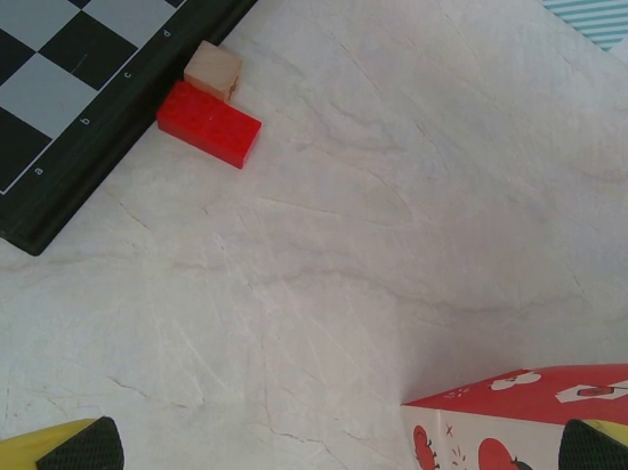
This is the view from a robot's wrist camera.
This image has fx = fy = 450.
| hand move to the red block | 3.4 inches to the left; 1.2 inches up; 9.9 inches forward |
